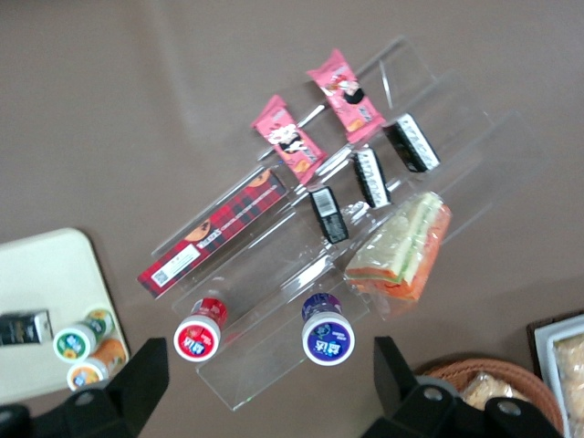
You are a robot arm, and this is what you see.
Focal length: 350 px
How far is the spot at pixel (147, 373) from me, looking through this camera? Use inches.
Roughly 4.7 inches.
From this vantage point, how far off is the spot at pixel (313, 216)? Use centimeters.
Roughly 57.5 centimeters.
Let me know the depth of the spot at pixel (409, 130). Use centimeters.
Roughly 42.3 centimeters.
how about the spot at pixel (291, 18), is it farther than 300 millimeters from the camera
Yes.
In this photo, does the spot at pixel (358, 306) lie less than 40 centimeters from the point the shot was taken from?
No.
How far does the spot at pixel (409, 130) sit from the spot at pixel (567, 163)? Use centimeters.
Roughly 34.5 centimeters.
